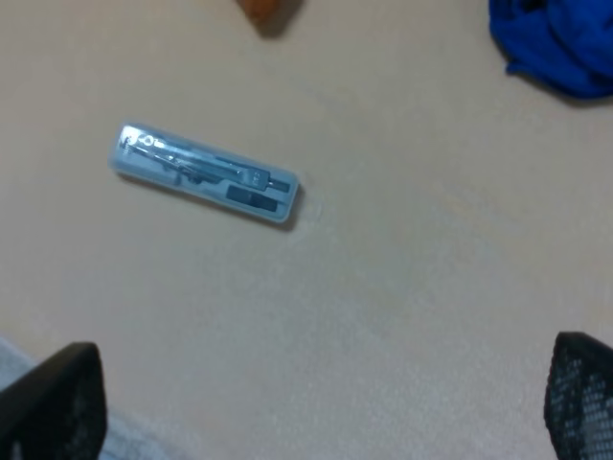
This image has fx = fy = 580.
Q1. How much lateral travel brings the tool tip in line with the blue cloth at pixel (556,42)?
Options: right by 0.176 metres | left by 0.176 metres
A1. right by 0.176 metres

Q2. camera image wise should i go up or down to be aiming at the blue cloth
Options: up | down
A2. up

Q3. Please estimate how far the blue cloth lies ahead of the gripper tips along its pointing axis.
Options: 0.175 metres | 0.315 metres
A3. 0.315 metres

